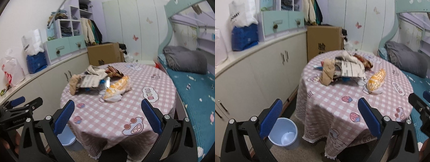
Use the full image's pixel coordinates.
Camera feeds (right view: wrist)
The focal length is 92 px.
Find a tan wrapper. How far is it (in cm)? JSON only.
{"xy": [328, 73], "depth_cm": 30.4}
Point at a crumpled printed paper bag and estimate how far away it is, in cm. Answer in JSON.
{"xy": [350, 67], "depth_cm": 31.5}
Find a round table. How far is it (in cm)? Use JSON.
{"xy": [334, 100], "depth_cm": 25.3}
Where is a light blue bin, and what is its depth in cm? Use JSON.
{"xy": [284, 133], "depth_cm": 71.2}
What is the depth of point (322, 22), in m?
1.577
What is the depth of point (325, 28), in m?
1.058
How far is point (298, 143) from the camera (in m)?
0.659
